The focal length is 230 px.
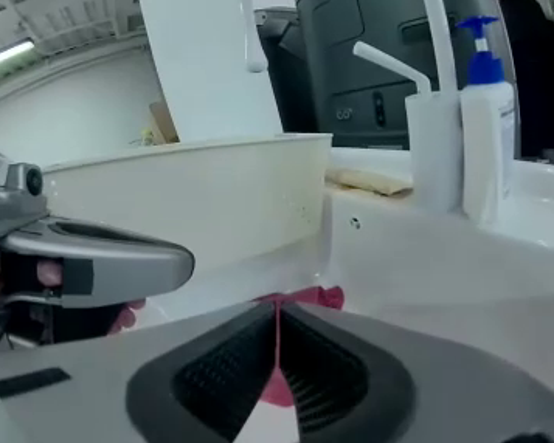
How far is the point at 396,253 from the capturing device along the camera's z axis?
0.823 ft

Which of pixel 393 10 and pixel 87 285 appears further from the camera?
pixel 393 10

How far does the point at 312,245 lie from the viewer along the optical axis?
364 mm

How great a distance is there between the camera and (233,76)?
1.620 feet

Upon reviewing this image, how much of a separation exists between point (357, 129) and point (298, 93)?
44.3cm

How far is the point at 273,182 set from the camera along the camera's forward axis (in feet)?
0.841

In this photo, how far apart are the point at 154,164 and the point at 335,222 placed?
24.1 cm

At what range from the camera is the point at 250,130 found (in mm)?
560

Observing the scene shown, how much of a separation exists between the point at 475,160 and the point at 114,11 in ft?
11.946

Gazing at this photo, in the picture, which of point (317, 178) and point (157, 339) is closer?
point (157, 339)

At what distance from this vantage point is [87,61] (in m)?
2.472

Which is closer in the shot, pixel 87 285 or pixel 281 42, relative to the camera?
pixel 87 285

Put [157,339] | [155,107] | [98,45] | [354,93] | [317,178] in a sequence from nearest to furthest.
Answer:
[157,339]
[317,178]
[354,93]
[155,107]
[98,45]

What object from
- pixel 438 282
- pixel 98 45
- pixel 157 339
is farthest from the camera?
pixel 98 45

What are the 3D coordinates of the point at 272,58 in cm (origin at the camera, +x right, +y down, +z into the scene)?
(-2.2, -66.1, 81.2)

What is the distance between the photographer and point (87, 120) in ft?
9.284

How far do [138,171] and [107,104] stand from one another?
4075mm

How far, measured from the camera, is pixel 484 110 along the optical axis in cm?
12.4

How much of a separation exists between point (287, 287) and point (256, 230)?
133 mm

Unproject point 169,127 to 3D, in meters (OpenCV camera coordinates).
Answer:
(-0.703, -0.596, 1.371)

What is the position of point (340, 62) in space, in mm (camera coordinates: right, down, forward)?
(167, -413, 515)

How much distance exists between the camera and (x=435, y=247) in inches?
8.10

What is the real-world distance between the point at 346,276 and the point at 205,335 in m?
0.290
